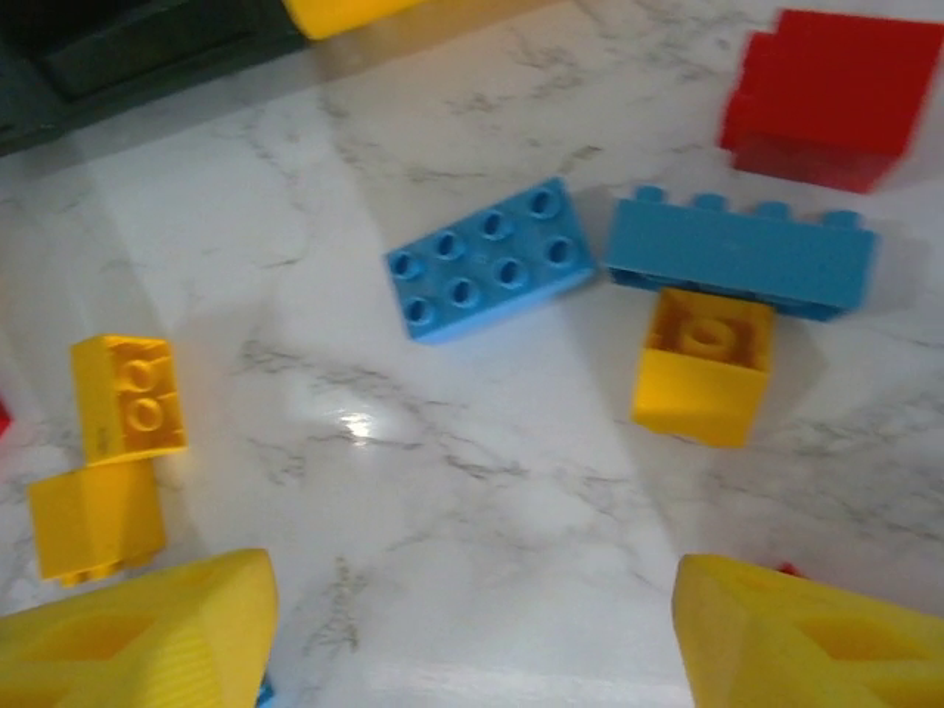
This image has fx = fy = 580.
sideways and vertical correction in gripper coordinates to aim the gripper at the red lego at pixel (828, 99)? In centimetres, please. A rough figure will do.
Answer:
To center the red lego at pixel (828, 99) on the tool axis, the gripper moves 9 centimetres right and 7 centimetres up.
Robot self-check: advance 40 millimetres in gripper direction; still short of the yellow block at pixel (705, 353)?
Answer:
Yes.
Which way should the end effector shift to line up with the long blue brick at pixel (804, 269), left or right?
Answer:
For the long blue brick at pixel (804, 269), it's right.
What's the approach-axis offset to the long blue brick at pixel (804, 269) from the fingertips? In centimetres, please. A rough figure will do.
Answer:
Roughly 7 centimetres ahead of the tips.
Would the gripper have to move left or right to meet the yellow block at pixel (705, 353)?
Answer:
Right, no doubt.
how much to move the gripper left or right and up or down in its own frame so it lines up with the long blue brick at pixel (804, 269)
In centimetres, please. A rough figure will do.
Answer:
To line the gripper up with the long blue brick at pixel (804, 269) in its own frame, it should move 8 centimetres right and 3 centimetres up.
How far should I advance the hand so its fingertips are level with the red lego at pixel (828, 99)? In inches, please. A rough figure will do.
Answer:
About 3 inches, forward only.
